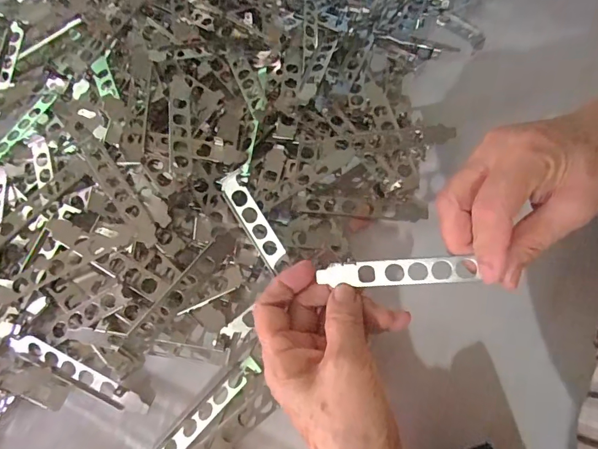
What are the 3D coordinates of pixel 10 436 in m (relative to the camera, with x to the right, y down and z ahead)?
(-0.220, 0.161, 0.321)

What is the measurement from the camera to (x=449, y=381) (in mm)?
323

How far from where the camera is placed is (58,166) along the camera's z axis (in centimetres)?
39.0

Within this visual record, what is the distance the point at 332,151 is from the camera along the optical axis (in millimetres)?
378

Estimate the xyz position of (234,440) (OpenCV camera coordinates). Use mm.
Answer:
(-47, 158, 309)

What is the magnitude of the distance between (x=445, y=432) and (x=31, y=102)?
0.492 m

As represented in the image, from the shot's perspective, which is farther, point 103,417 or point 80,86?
point 80,86

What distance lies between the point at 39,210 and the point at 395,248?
314mm

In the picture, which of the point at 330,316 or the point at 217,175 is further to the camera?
the point at 217,175

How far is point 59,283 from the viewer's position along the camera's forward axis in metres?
0.343

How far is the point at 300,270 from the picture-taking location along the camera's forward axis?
30.7 centimetres

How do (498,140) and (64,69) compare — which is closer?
(498,140)

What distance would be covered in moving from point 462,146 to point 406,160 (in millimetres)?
76

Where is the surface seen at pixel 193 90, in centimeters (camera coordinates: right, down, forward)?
(-10.1, -12.8, 40.3)

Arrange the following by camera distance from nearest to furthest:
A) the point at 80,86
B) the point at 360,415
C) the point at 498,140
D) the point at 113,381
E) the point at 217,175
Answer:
the point at 360,415 < the point at 498,140 < the point at 113,381 < the point at 217,175 < the point at 80,86

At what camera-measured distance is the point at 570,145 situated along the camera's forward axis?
9.84 inches

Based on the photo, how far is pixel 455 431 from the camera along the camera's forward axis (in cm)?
31.1

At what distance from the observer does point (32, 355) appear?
32.8 centimetres

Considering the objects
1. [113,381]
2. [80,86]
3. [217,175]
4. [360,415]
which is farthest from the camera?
[80,86]

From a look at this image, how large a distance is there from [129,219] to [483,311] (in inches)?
11.77

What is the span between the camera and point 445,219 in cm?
27.6

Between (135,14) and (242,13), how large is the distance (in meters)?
0.112

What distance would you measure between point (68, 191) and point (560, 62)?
0.530m
